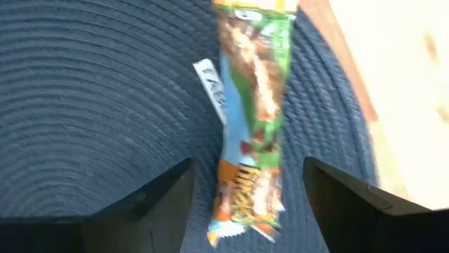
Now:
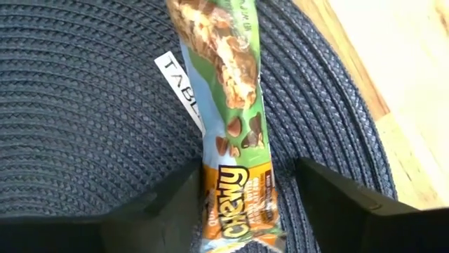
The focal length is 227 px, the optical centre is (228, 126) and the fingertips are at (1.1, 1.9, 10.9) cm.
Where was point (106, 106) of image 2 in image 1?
[146, 99]
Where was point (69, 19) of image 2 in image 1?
[122, 19]
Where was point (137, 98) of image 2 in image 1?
[175, 95]
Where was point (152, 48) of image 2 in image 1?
[193, 54]
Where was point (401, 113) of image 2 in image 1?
[388, 119]
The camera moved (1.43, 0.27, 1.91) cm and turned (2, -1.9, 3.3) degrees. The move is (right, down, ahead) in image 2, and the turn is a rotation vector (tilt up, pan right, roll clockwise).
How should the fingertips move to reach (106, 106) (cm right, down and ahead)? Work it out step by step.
Same point in image 1: (146, 99)
Lens distortion: small
With the camera's turn undone = (146, 99) rotated by (-2, 1.9, -3.3) degrees = (153, 112)
Disparity in x = 153 - 106 = 47 px
Pixels from centre = 153 - 228 = -75 px
Depth = (focal length * move right - pixels from centre * move ahead) / disparity = (227 * 1.43 - (-75) * 1.91) / 47 = (324.61 - (-143.25)) / 47 = 467.86 / 47 = 10.0 cm
Right of the camera = (x - centre x) * depth / focal length = (106 - 228) * 10.0 / 227 = -5.4 cm
Down from the camera = (y - centre y) * depth / focal length = (106 - 126) * 10.0 / 227 = -0.9 cm
From the fingertips = (right, down, depth) - fingertips = (-5.4, -0.9, 10.0) - (1.1, 1.9, 10.9) = (-6.5, -2.8, -0.9) cm
Would closing now pinch that exact spot? no
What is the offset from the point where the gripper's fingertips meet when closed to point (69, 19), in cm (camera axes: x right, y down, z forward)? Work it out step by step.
Same point in image 1: (122, 19)
Lens distortion: small
With the camera's turn undone = (122, 19) rotated by (-2, 1.9, -3.3) degrees = (127, 36)
Disparity in x = 127 - 69 = 58 px
Pixels from centre = 127 - 228 = -101 px
Depth = (focal length * move right - pixels from centre * move ahead) / disparity = (227 * 1.43 - (-101) * 1.91) / 58 = (324.61 - (-192.91)) / 58 = 517.52 / 58 = 8.9 cm
Right of the camera = (x - centre x) * depth / focal length = (69 - 228) * 8.9 / 227 = -6.2 cm
Down from the camera = (y - centre y) * depth / focal length = (19 - 126) * 8.9 / 227 = -4.2 cm
From the fingertips = (right, down, depth) - fingertips = (-6.2, -4.2, 8.9) - (1.1, 1.9, 10.9) = (-7.3, -6.1, -2.0) cm
Would closing now pinch that exact spot? no
